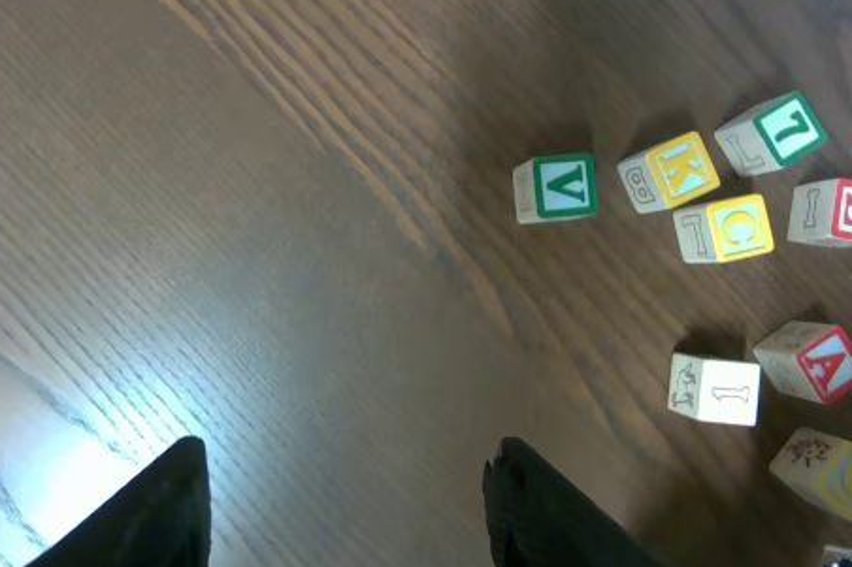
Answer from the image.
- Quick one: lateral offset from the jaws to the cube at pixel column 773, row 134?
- right by 21.4 centimetres
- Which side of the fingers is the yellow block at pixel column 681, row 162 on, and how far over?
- right by 16.6 centimetres
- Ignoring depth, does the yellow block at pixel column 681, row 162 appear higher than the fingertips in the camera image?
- yes
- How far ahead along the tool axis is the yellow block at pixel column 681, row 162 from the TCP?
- about 21.9 centimetres
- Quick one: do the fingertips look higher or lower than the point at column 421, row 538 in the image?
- higher
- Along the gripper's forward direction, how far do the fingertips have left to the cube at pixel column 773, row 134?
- about 22.7 centimetres
